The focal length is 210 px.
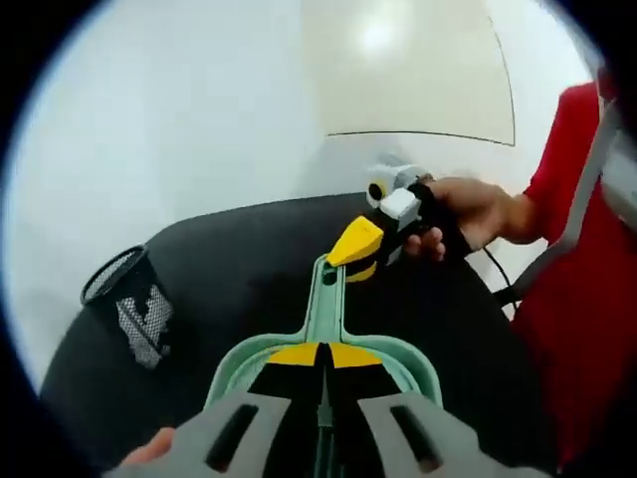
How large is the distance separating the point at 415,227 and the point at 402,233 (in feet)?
0.074

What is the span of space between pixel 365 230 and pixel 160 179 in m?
0.656

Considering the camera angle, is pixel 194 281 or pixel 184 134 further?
pixel 184 134

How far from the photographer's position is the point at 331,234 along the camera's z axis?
31.7 centimetres

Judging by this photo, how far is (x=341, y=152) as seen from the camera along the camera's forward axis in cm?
46.6

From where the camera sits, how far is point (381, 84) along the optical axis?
0.371 meters

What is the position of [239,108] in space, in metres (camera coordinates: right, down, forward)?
(-0.214, -0.343, 0.410)

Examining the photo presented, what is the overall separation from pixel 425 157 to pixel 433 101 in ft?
0.516

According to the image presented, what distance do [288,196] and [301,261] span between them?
12.03 inches

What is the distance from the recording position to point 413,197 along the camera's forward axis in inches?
7.01

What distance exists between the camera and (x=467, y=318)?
145 millimetres

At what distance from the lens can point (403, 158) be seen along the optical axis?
0.463 m

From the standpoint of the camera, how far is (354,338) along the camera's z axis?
116mm

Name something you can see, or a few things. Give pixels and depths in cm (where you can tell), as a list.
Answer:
- mint-green dustpan (413, 360): 9.9 cm
- green broom handle (326, 299): 14.3 cm
- black table (229, 259): 28.9 cm
- black mesh cup (128, 309)
- red shirt (572, 299)

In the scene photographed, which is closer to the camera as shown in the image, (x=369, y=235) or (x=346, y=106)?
(x=369, y=235)

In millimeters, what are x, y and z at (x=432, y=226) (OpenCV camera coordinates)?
(116, -21, 206)

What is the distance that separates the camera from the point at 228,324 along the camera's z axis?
17.9 centimetres
